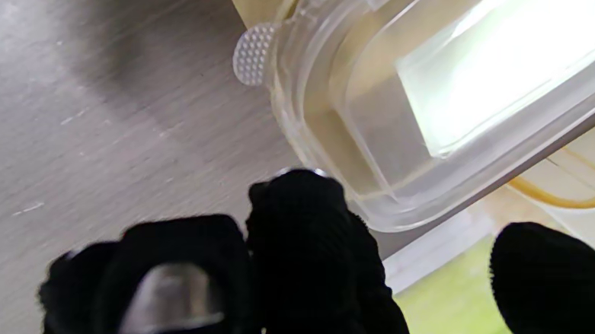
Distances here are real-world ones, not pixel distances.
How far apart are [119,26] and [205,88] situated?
0.140 ft

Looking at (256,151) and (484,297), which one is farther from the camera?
(484,297)

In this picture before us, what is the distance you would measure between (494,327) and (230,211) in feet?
0.772

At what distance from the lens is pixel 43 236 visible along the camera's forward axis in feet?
0.613

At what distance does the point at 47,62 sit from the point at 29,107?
1.9 centimetres

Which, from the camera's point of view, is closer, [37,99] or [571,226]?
[37,99]

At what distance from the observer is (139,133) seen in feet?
0.572

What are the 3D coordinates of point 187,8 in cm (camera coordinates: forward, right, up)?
(14.9, -3.9, 5.6)

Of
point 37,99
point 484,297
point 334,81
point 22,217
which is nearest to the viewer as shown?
point 334,81

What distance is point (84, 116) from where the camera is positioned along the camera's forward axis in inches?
6.19

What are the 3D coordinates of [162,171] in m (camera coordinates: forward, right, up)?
(0.195, -0.064, -0.002)

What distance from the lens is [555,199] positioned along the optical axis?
387 mm

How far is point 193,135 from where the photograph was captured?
0.189m

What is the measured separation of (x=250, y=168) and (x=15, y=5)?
125 millimetres

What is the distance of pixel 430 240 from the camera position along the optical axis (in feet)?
1.286

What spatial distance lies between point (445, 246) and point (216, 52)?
0.978 ft

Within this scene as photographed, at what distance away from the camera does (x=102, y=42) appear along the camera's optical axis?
142 millimetres

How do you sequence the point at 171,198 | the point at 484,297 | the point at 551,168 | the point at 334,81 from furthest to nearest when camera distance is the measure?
1. the point at 551,168
2. the point at 484,297
3. the point at 171,198
4. the point at 334,81

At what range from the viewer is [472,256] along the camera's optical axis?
0.369m

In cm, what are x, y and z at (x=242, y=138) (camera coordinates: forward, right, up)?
(20.5, -2.7, 1.4)

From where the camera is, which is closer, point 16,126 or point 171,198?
point 16,126

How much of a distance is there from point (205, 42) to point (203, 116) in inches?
1.37

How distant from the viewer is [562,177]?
0.401 m
